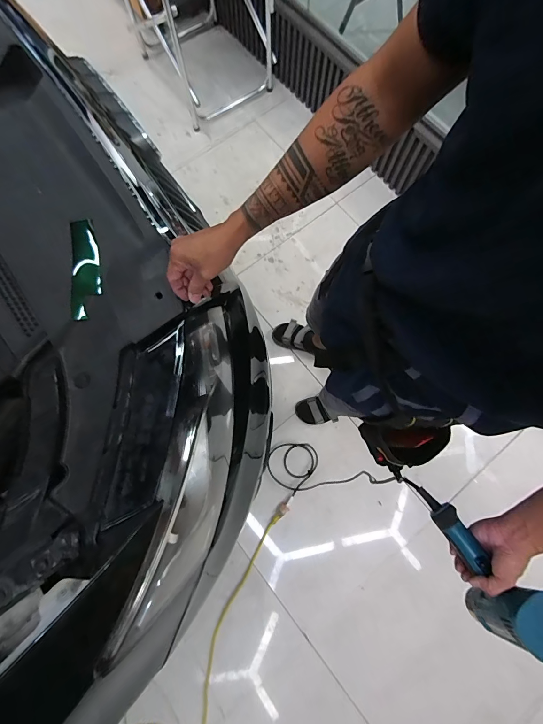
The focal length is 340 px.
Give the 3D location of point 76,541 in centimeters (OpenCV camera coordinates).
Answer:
(-21.9, 20.1, 37.7)

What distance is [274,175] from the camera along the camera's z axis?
1.289 feet

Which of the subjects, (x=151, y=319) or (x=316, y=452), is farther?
(x=316, y=452)

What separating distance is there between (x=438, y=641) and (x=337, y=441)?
719mm

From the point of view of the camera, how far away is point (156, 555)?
422mm

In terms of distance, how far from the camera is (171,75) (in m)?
1.62

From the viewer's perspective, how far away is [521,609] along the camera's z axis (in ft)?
1.44

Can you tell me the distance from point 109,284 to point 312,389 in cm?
96.6

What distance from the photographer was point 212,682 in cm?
110.3

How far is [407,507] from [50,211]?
1.29 m

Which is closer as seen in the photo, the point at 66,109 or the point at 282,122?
the point at 66,109

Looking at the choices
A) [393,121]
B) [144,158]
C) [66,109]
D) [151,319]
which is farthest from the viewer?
[144,158]

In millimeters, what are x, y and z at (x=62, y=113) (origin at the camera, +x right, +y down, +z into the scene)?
(-344, -409, 552)

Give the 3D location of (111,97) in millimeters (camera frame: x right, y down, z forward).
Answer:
(-321, -531, 674)

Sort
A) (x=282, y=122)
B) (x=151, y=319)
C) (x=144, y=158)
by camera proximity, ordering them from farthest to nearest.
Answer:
(x=282, y=122), (x=144, y=158), (x=151, y=319)

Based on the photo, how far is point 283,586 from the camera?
114.2cm

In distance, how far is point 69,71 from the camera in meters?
0.65

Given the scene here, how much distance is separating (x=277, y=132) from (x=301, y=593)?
200.6 cm

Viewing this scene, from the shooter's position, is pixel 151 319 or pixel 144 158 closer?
pixel 151 319

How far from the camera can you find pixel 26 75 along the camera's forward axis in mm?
591

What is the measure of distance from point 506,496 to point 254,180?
1.69 meters

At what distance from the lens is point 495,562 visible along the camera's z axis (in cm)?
46.1

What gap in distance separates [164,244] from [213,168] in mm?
1278
